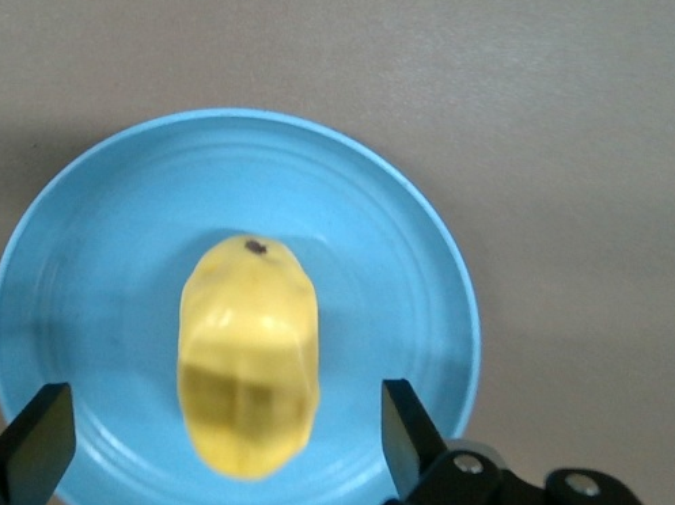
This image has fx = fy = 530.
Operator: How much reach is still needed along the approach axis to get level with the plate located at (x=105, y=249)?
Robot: Around 55 millimetres.
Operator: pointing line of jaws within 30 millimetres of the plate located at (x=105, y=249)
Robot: No.
